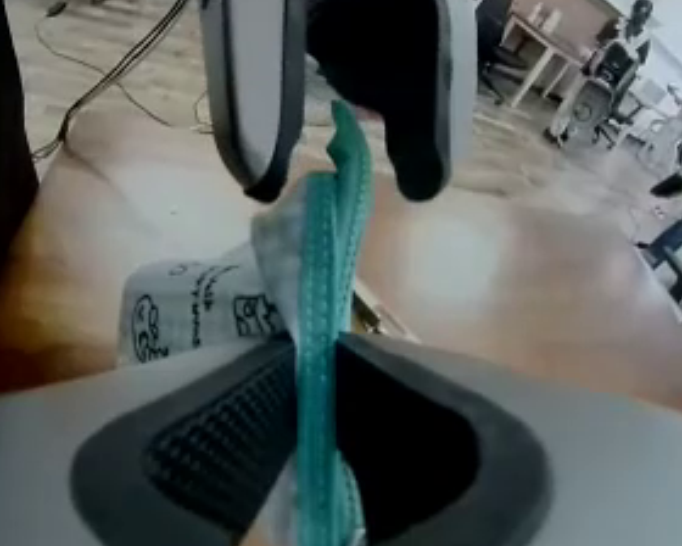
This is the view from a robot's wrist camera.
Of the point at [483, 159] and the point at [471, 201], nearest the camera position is the point at [471, 201].
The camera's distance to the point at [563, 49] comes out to 2.850 m.
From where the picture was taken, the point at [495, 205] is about 0.538 m away.
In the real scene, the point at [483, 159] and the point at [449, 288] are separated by 2.182 m, point to point.
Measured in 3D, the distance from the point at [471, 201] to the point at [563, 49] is 3.666 m.
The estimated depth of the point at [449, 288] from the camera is 0.408 m.
